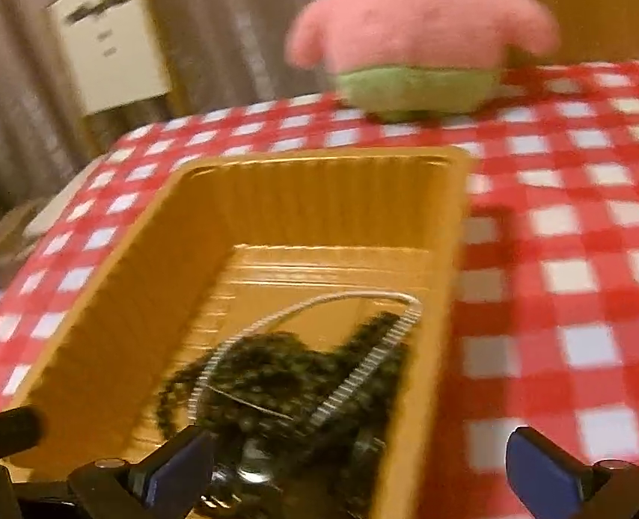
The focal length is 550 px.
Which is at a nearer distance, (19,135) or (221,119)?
(221,119)

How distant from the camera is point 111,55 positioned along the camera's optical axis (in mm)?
1418

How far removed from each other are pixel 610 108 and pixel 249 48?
1.190m

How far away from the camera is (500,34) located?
0.435 m

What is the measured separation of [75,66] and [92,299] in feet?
4.655

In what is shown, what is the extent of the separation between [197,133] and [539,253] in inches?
16.31

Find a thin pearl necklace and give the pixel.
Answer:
(347, 304)

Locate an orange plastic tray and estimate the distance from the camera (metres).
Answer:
(182, 263), 0.375 metres

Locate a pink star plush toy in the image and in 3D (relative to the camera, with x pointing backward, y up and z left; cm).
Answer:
(414, 16), at (-42.4, 20.0, -7.5)

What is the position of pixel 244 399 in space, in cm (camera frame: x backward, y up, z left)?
(-26.3, -6.7, 3.7)

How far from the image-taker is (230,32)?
1.436m

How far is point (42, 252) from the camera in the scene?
0.496m

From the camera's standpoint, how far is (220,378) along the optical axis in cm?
28.5

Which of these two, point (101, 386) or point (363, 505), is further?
point (101, 386)

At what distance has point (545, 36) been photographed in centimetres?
43.2

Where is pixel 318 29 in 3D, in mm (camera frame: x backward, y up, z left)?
(-491, 214, 4)

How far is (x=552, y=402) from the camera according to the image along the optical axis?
0.250 metres

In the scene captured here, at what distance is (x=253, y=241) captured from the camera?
0.412 meters

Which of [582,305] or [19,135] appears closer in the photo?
[582,305]

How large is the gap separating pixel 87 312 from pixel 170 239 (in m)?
0.087
